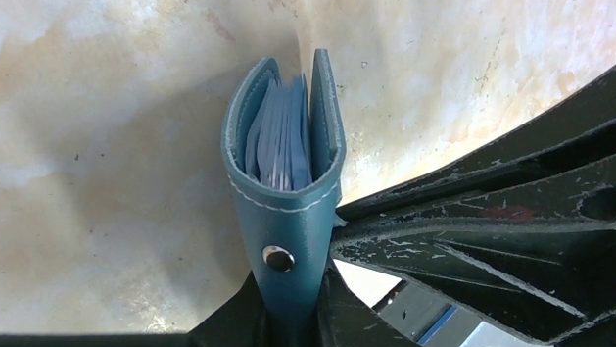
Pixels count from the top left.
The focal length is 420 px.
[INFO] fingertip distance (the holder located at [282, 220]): 7 cm
